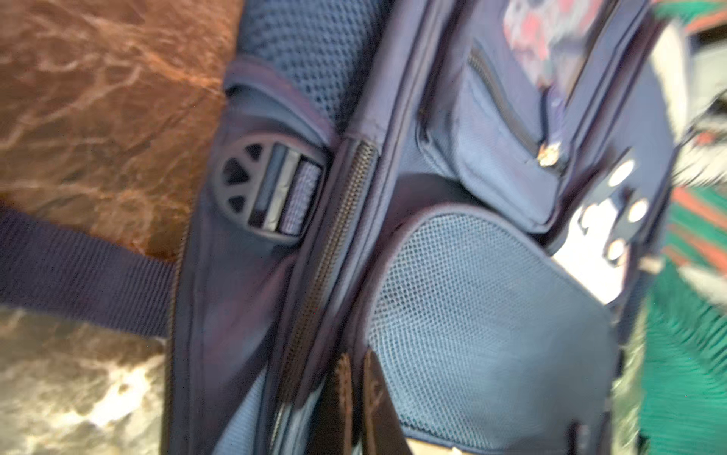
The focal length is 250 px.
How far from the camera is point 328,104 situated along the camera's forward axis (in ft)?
0.283

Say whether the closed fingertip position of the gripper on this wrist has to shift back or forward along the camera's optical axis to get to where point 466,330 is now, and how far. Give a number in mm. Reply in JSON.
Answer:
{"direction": "forward", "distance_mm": 32}

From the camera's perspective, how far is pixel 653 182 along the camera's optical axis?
0.671ft

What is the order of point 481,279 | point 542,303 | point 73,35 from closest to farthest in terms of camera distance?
point 73,35 < point 481,279 < point 542,303

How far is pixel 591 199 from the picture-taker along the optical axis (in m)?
0.165

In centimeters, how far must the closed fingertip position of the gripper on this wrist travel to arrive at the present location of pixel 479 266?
7.3

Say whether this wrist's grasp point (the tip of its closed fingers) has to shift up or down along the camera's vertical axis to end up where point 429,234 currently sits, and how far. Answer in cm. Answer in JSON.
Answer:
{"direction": "up", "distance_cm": 4.6}

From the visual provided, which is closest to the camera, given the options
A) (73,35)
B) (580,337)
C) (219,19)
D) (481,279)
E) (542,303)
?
(73,35)

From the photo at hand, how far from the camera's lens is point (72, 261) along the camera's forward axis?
82mm

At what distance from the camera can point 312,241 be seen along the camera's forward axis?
88 mm

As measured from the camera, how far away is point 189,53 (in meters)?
0.097

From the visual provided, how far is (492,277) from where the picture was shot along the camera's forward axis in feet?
0.424

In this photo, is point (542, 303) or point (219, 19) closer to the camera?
point (219, 19)

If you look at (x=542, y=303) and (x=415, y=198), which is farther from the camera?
(x=542, y=303)

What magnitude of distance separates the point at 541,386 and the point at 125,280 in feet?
0.753

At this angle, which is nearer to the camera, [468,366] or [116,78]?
[116,78]

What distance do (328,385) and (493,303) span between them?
0.322 ft

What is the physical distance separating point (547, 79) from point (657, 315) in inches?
26.22

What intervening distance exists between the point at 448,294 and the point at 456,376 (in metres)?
0.043

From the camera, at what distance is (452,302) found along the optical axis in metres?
0.119

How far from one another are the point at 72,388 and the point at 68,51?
10.3cm

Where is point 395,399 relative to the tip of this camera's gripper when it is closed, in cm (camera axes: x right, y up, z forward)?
(1.7, -2.1, 1.5)

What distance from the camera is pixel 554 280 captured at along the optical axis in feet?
0.510

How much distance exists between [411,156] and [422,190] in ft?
0.049

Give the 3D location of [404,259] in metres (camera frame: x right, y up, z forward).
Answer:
(0.019, -0.015, 0.102)

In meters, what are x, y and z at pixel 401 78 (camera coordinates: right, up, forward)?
(0.015, 0.044, 0.084)

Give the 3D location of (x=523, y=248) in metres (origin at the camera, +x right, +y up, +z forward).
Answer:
(0.088, -0.014, 0.135)
